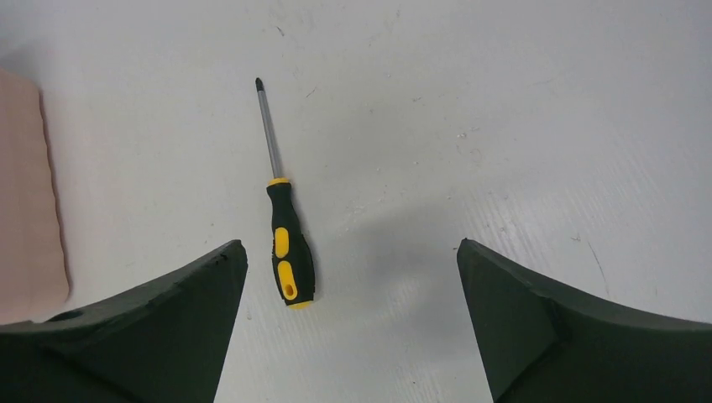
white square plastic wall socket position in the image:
Not in this picture
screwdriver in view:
1
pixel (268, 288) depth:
30.1 cm
